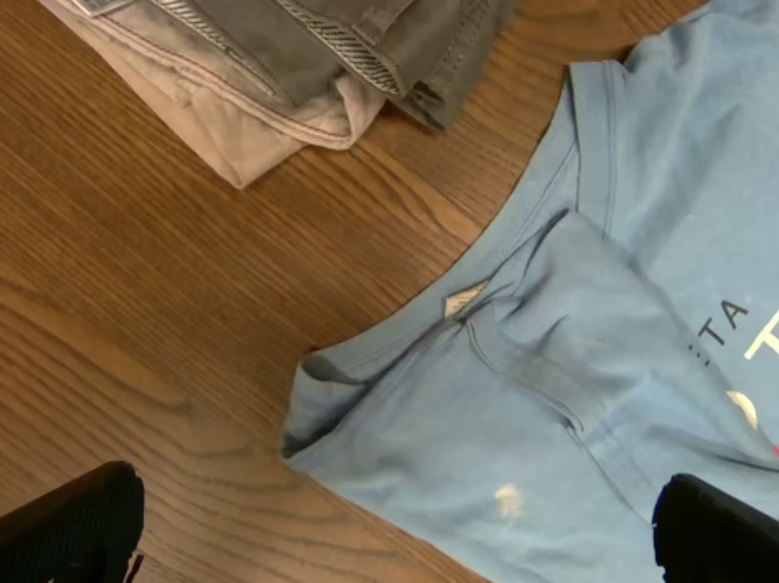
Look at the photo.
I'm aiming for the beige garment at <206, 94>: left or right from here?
left
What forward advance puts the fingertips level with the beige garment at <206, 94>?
19.1 cm
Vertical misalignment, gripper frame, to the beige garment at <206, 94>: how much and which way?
4.9 cm up
